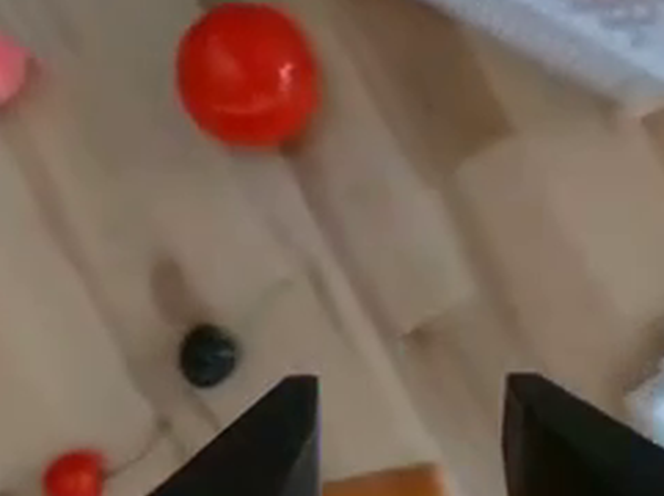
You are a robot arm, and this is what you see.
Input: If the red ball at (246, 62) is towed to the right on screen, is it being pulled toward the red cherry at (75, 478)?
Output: no
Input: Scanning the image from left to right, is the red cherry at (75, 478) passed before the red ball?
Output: yes
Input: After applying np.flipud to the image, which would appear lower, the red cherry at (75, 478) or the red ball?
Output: the red ball
